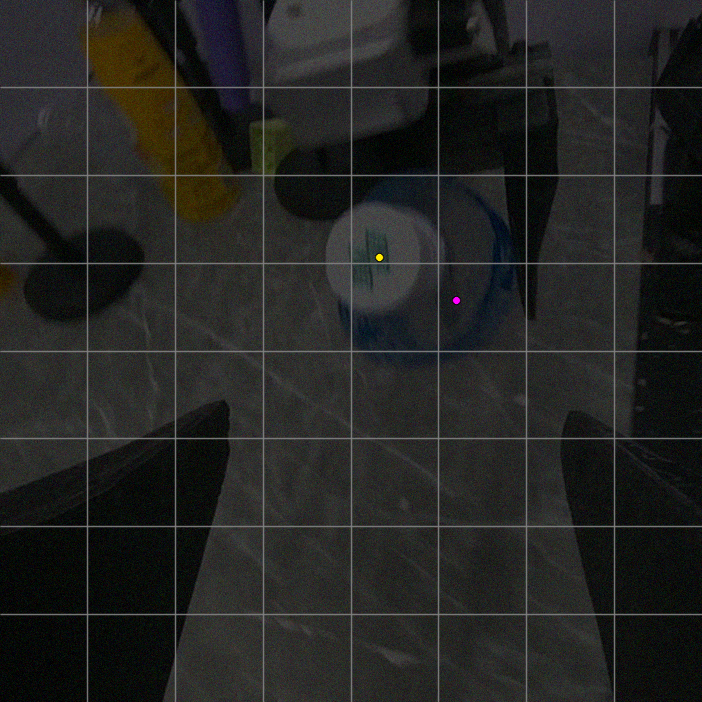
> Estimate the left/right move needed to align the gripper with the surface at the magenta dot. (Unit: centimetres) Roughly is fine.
right 2 centimeters
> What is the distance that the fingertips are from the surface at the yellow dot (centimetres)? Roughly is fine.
5 centimeters
